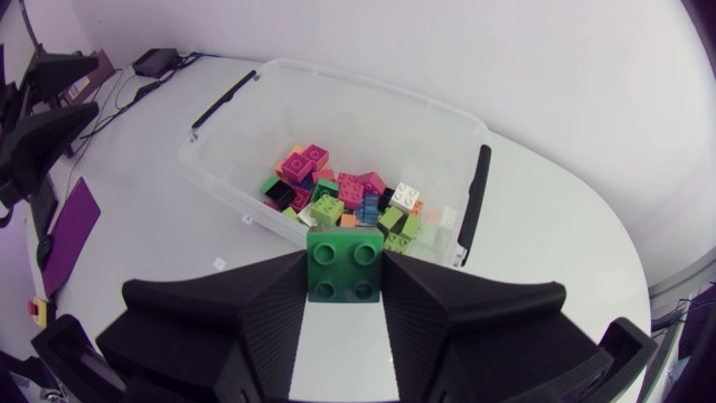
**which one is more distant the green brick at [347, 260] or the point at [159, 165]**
the point at [159, 165]

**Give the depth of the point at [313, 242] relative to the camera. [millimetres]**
102 mm

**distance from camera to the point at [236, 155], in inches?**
11.8 in

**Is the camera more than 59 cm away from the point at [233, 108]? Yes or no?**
no

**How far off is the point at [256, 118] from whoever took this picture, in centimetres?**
30.8 cm

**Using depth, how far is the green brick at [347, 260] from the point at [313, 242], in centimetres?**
1.6 cm

